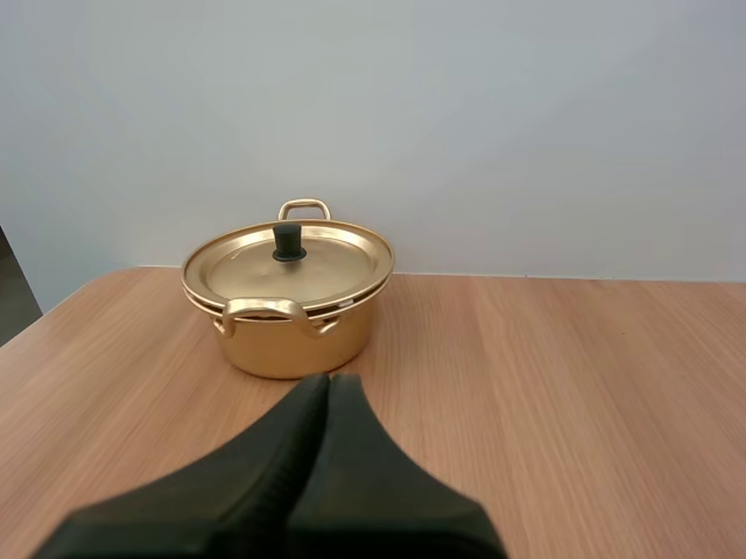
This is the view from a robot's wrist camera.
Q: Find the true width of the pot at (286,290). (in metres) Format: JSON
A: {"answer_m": 0.156}
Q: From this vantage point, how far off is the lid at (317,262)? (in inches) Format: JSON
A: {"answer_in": 14.4}
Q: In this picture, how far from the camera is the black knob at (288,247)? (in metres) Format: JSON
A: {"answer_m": 0.361}
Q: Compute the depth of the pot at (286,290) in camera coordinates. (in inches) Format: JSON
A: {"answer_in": 12.7}
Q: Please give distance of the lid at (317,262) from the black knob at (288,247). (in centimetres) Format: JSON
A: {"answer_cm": 2.6}
